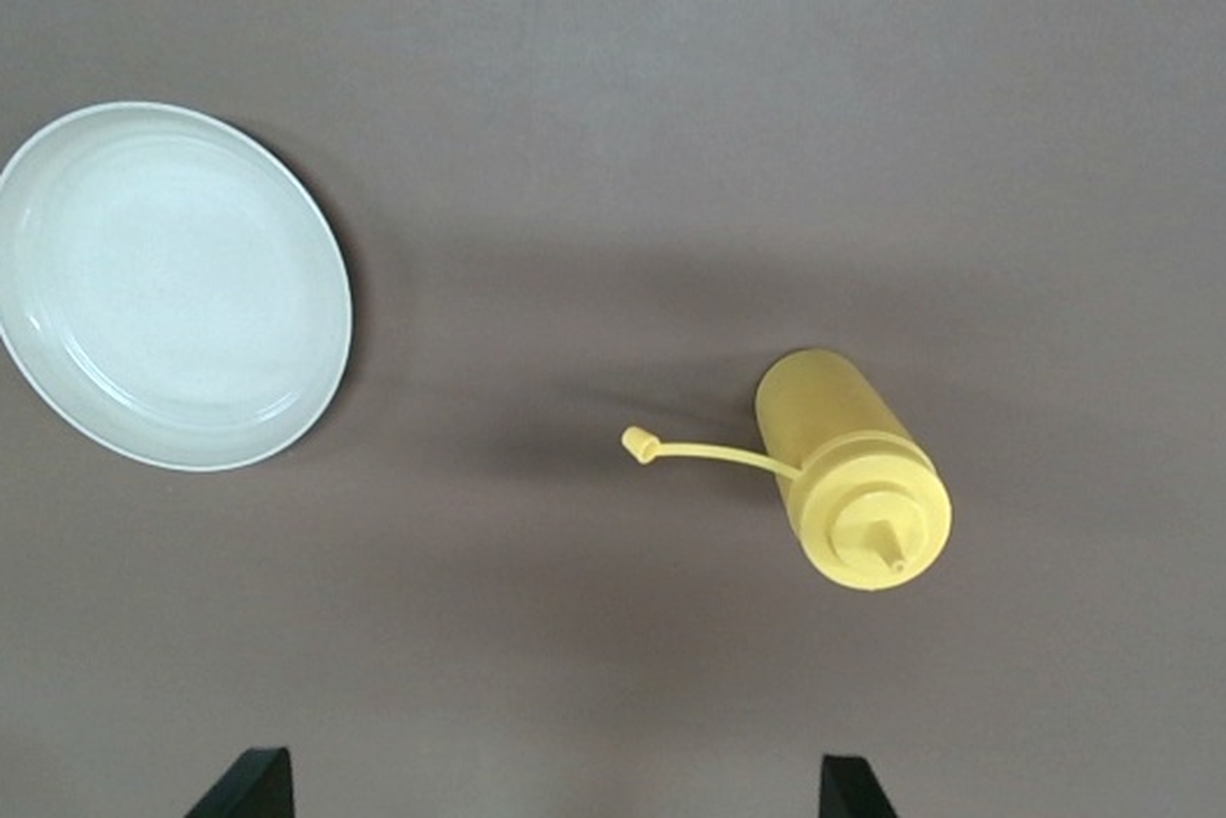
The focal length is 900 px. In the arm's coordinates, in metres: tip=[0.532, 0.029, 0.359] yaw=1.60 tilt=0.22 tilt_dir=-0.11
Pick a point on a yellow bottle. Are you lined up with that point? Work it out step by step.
Yellow bottle: pixel (862, 491)
Where the gripper would land: (616, 344)
Error right in the picture ≈ 0.100 m
Error up in the picture ≈ -0.023 m
Picture right, in the arm's axes = (cos(yaw), sin(yaw)) = (cos(1.60), sin(1.60)) = (-0.029, 1.000)
Picture up, in the arm's axes = (-sin(yaw), cos(yaw)) = (-1.000, -0.029)
Move = error right × picture right + error up × picture up = 0.100 × (-0.029, 1.000) + (-0.023) × (-1.000, -0.029) = (0.020, 0.101) m
Target = tip + move = (0.532, 0.029) + (0.020, 0.101) = (0.552, 0.130) m
Distance to move = √(0.020² + 0.101²) = 0.103 m
Lined up (within 0.02 m)? 0.103 ≥ 0.02, so no
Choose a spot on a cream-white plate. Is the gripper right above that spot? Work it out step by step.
Cream-white plate: pixel (166, 282)
Where the gripper would land: (616, 344)
Error right in the picture ≈ -0.251 m
Error up in the picture ≈ 0.037 m
Picture right, in the arm's axes = (cos(yaw), sin(yaw)) = (cos(1.60), sin(1.60)) = (-0.029, 1.000)
Picture up, in the arm's axes = (-sin(yaw), cos(yaw)) = (-1.000, -0.029)
Move = error right × picture right + error up × picture up = -0.251 × (-0.029, 1.000) + 0.037 × (-1.000, -0.029) = (-0.030, -0.252) m
Target = tip + move = (0.532, 0.029) + (-0.030, -0.252) = (0.502, -0.223) m
Distance to move = √((-0.030)² + (-0.252)²) = 0.254 m
Lined up (within 0.02 m)? 0.254 ≥ 0.02, so no
